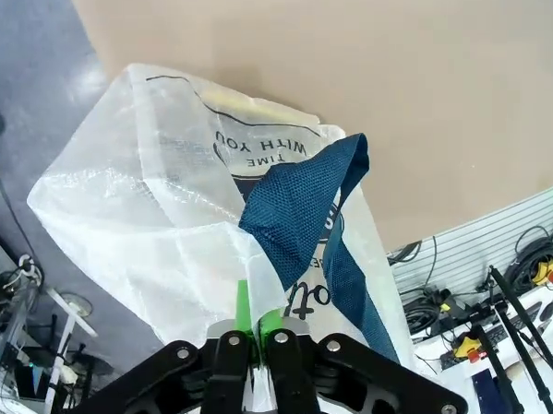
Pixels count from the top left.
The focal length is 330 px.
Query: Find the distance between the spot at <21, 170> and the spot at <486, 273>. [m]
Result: Straight line: 2.085 meters.
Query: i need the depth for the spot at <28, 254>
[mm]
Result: I'd estimate 1687 millimeters.
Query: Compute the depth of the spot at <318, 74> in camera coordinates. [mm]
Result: Close to 338 millimeters.
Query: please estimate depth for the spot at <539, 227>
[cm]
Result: Approximately 77.7 centimeters.
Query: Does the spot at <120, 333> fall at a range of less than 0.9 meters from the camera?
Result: nope
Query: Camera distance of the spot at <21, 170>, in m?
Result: 1.388 meters from the camera.
